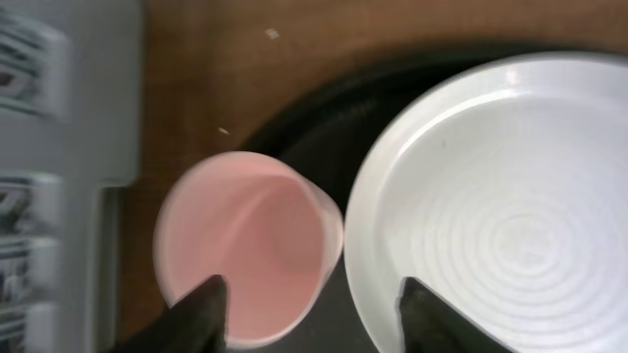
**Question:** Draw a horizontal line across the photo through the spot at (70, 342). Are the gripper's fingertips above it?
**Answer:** Yes.

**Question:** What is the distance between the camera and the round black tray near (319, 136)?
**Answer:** Approximately 21 centimetres.

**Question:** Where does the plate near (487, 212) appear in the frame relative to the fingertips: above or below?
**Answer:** Above.

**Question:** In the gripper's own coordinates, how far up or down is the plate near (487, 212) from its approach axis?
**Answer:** Down: 2 centimetres.

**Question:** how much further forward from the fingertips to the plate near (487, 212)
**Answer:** Approximately 8 centimetres.

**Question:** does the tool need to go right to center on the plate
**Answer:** Yes.

